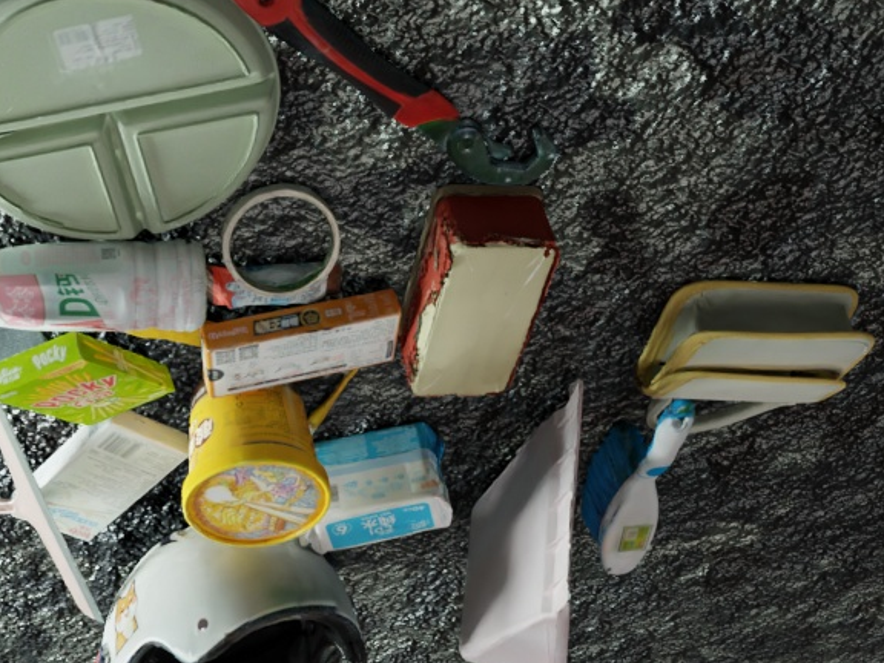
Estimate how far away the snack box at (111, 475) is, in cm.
123.1
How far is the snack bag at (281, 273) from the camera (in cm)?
105.9
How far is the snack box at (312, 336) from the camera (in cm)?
109.4
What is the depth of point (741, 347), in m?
1.15
